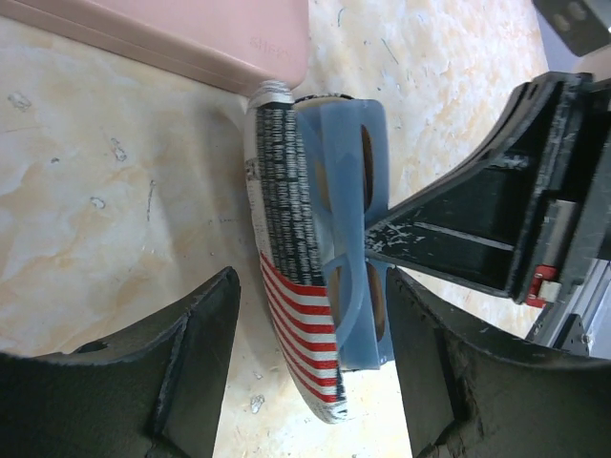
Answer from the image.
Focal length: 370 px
Query: Before grasping the pink case seen at (232,45), does the gripper need to go left? (Y/N)
Result: Y
Query: Depth of the pink case seen at (232,45) from the viewer, in cm? Number only.
Result: 17.4
